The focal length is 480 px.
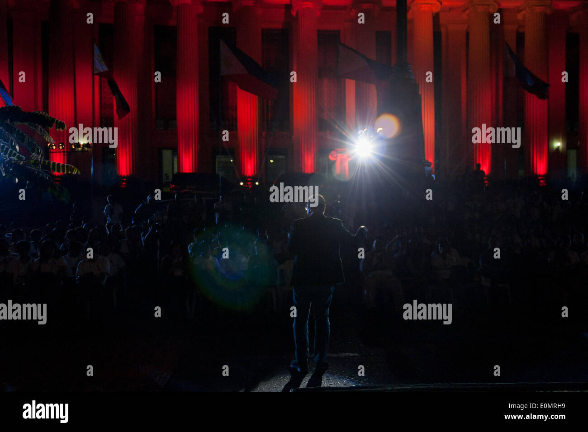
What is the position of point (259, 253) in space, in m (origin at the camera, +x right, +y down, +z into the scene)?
(-0.66, 0.72, 9.12)

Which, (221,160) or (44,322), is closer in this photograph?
(44,322)

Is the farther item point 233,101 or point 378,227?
point 233,101

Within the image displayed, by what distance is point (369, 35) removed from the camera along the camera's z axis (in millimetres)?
26078

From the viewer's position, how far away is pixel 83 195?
1966 centimetres

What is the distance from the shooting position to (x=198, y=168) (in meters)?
25.9

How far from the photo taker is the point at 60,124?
547 cm

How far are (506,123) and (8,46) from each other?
2862 centimetres

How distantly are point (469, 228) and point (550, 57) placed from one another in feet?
69.3

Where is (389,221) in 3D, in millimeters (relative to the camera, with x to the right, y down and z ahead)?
(2532, 138, 12680)

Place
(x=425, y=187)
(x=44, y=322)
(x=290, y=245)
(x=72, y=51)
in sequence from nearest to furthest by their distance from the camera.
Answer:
(x=290, y=245) → (x=44, y=322) → (x=425, y=187) → (x=72, y=51)

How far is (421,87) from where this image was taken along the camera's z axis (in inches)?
1000

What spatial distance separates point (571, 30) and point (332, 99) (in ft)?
49.3

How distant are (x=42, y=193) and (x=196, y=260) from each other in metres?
11.3

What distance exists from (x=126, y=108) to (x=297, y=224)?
597 inches

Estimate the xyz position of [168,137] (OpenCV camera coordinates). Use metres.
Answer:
(-7.19, -4.51, 27.53)

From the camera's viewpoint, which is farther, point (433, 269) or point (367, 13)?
point (367, 13)

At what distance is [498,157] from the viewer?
91.5 feet

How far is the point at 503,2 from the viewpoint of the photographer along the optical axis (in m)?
26.8

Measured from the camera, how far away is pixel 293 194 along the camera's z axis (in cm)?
1867

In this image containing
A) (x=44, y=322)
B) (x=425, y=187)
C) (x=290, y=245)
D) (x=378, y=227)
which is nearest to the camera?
(x=290, y=245)

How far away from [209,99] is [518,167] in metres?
18.6

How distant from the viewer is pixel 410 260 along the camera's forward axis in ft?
31.7
